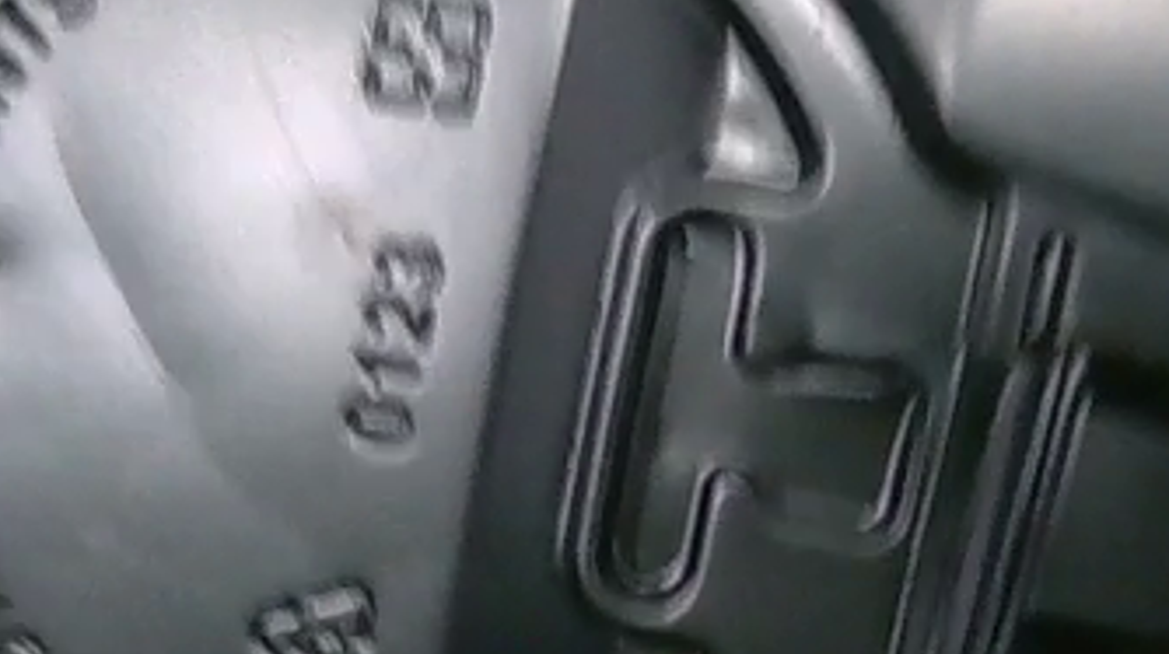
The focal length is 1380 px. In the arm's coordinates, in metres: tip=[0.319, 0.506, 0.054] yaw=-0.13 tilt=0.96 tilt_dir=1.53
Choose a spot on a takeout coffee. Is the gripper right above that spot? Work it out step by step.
Takeout coffee: pixel (530, 309)
Going straight down, the gripper lands at: (575, 435)
Gap right in the picture ≈ 0.012 m (measured in the arm's xy plane; from this camera angle, the point appears left of the landing spot)
Gap up in the picture ≈ 0.010 m
Picture right, in the arm's axes = (cos(yaw), sin(yaw)) = (cos(-0.13), sin(-0.13)) = (0.992, -0.130)
Picture up, in the arm's axes = (-sin(yaw), cos(yaw)) = (0.130, 0.992)
Move = gap right * picture right + gap up * picture up = 0.012 * (0.992, -0.130) + 0.010 * (0.130, 0.992) = (0.013, 0.008) m
Goal = tip + move = (0.319, 0.506) + (0.013, 0.008) = (0.332, 0.514) m
Length of the move = sqrt(0.013^2 + 0.008^2) = 0.015 m
Lined up (within 0.02 m)? 0.015 < 0.02, so yes
